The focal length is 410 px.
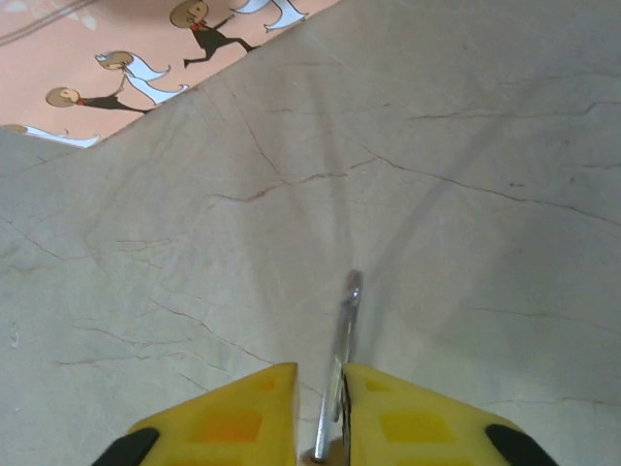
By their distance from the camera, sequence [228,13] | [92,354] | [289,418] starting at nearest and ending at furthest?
[289,418]
[228,13]
[92,354]

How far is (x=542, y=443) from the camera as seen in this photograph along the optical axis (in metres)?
0.114

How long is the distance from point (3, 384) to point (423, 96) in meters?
0.245

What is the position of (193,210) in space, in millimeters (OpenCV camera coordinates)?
(-47, -9, 164)

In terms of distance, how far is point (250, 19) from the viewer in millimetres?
134

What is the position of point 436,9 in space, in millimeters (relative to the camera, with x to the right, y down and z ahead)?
(40, -71, 128)

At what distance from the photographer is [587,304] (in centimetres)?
11.0

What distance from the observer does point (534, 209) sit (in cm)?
11.6

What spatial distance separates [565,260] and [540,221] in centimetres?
1.3

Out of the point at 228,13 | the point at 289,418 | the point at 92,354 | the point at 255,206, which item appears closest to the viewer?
the point at 289,418

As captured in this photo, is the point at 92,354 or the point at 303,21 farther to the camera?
the point at 92,354

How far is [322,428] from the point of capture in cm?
13.9

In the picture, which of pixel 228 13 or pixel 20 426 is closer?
pixel 228 13

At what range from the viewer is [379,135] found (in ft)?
0.441

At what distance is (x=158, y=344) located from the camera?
17.0 centimetres

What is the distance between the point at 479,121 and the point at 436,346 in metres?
0.070

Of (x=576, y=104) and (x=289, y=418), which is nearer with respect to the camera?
(x=289, y=418)

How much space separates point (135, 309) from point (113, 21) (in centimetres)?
11.3

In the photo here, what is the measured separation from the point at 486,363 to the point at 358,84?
98 mm

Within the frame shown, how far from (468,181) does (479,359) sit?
0.054 m

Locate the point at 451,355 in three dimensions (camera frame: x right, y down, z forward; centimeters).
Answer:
(4.3, 3.8, 12.4)

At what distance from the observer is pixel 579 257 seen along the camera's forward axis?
0.111 meters

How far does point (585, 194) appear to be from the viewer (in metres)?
0.111
